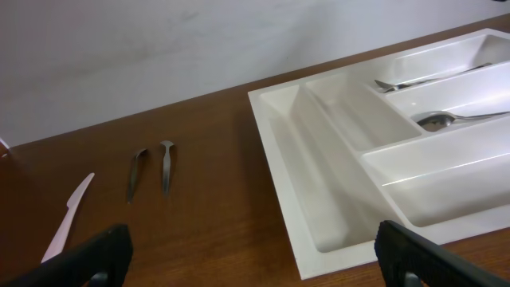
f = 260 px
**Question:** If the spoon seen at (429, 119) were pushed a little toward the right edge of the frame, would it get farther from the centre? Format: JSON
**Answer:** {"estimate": "yes"}

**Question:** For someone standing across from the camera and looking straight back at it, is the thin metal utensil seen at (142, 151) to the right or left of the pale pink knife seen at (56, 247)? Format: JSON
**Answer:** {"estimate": "left"}

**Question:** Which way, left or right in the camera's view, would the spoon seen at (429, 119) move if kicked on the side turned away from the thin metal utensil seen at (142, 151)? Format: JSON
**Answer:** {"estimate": "left"}

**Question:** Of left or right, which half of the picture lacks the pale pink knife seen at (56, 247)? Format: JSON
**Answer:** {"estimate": "right"}

